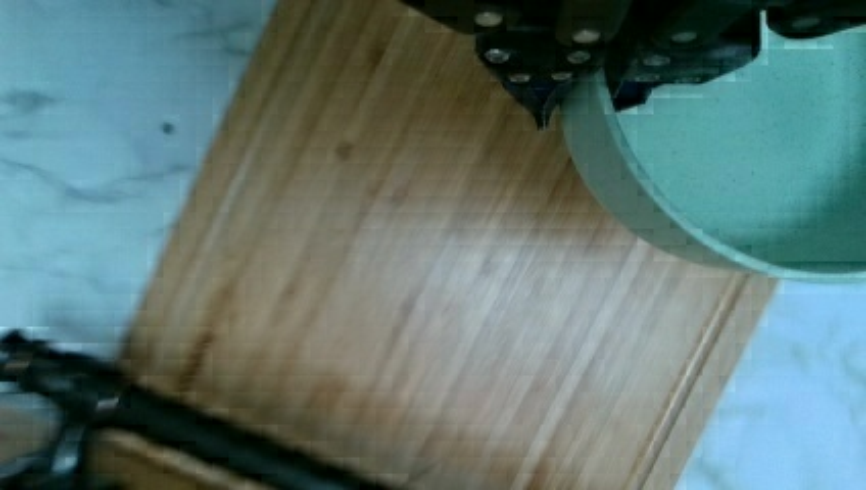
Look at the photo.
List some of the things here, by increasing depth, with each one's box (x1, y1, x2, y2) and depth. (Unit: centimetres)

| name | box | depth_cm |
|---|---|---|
| black metal rod | [0, 333, 386, 490] | 26.1 |
| wooden cutting board | [125, 0, 774, 490] | 33.1 |

